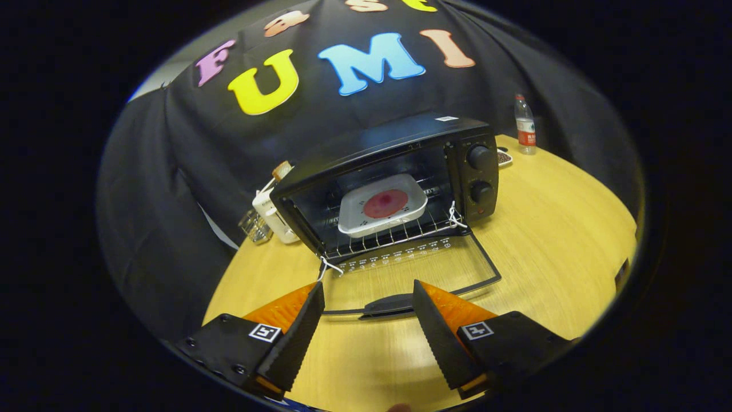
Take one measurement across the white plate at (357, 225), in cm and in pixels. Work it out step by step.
Actual size ≈ 15.8 cm
Edges: (338, 220), (423, 191)
Size in pixels = √((423 − 338)² + (220 − 191)²) = 90 px
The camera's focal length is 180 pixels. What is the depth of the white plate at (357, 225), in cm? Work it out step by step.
Distance = focal length × actual size / size in pixels = 180 × 15.8 / 90 = 31.6 cm
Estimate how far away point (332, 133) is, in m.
0.593
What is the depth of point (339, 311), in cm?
20.5
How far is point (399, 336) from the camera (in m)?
0.173
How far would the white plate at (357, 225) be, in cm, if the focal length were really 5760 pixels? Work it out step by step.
Distance = focal length × actual size / size in pixels = 5760 × 15.8 / 90 = 1011.2 cm
